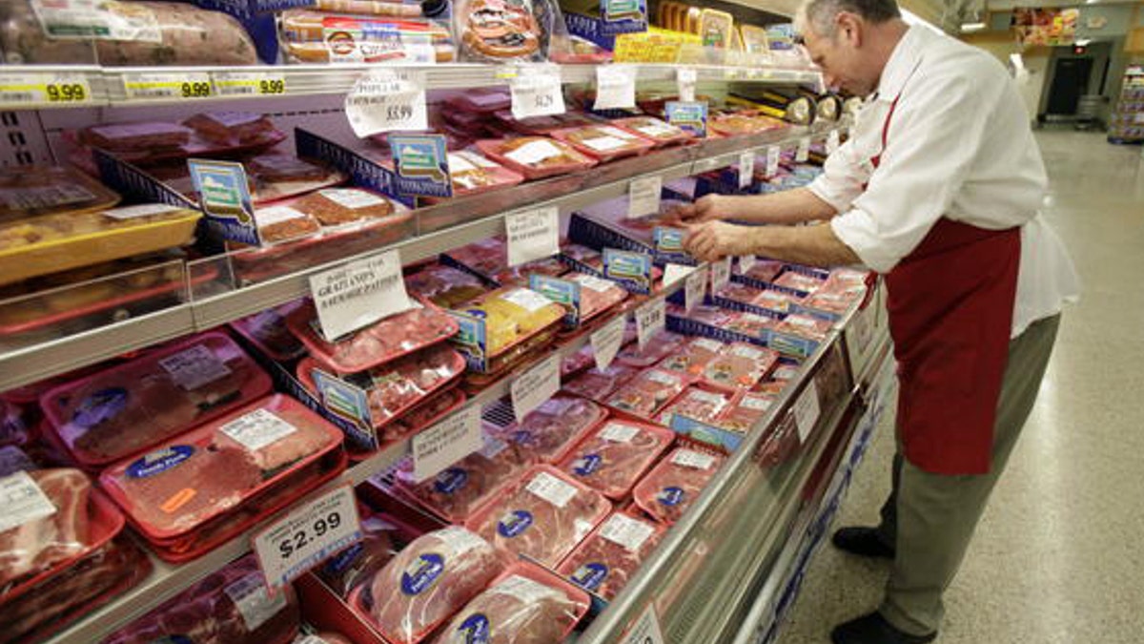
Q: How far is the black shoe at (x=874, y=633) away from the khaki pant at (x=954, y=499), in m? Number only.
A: 0.40
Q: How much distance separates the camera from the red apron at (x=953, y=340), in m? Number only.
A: 1.60
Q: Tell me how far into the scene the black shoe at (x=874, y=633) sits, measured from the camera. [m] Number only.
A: 1.84
